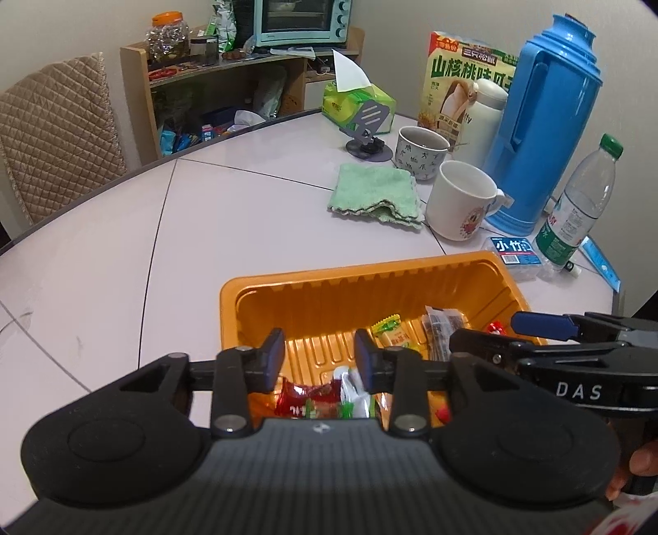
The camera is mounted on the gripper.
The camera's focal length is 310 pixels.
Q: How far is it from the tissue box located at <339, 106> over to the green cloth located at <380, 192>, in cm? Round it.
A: 27 centimetres
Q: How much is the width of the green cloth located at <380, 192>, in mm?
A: 117 millimetres
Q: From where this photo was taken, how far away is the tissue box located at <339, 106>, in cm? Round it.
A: 56 centimetres
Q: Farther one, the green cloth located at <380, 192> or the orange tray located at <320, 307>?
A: The green cloth
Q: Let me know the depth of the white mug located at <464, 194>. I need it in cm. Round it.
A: 32 centimetres
